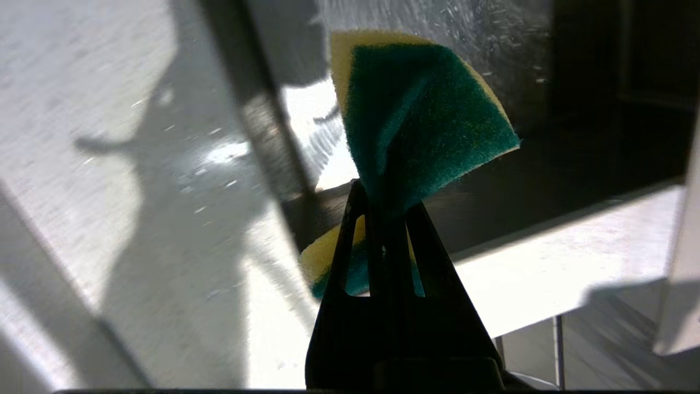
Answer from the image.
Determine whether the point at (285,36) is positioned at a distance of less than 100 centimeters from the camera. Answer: Yes
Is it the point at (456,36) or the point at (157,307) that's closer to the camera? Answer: The point at (157,307)
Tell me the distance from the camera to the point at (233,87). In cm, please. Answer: 24 centimeters
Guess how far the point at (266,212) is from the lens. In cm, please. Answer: 26 centimeters
